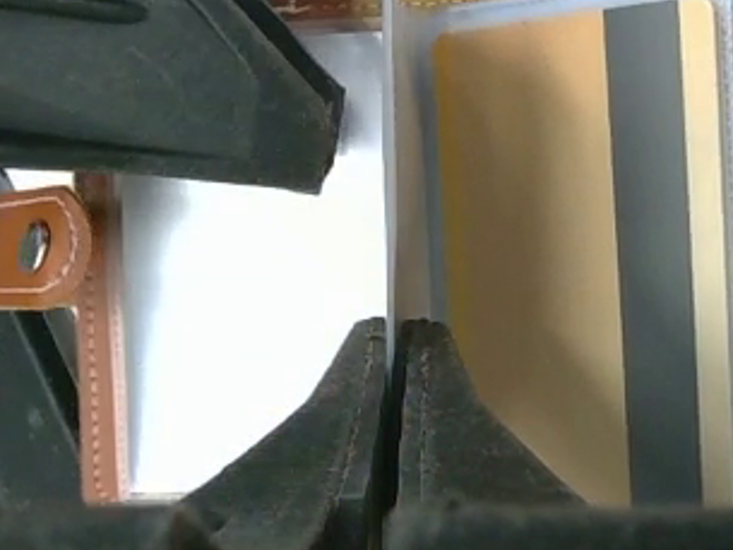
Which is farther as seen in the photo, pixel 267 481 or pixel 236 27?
pixel 236 27

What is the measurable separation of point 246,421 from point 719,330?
0.096 metres

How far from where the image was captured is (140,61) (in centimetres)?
14.1

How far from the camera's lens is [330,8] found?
0.619ft

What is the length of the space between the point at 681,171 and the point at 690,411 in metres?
0.039

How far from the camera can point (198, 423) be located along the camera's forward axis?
0.198 meters

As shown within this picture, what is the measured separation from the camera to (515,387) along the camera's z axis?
166 mm

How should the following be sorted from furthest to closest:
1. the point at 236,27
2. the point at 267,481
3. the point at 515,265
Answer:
the point at 515,265
the point at 236,27
the point at 267,481

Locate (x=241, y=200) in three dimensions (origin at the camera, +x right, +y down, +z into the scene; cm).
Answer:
(-2.5, -1.5, 19.2)

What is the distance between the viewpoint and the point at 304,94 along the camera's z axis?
0.475 feet

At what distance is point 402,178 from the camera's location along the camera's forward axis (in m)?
0.152

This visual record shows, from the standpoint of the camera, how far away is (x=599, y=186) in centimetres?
15.4

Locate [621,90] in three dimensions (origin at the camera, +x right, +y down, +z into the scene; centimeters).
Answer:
(4.2, -3.0, 15.0)

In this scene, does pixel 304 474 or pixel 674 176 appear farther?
pixel 674 176

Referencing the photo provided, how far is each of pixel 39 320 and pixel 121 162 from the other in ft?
0.535

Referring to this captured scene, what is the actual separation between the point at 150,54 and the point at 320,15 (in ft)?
0.188

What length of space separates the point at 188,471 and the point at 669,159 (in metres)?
0.116

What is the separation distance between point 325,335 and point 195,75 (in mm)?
63

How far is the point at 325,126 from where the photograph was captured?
0.148 metres

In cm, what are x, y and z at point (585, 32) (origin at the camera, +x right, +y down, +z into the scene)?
(3.7, -4.1, 15.4)

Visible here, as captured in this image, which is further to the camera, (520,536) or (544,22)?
(544,22)

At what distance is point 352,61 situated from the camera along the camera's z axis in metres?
0.183

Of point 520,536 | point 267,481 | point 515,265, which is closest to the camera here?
point 520,536
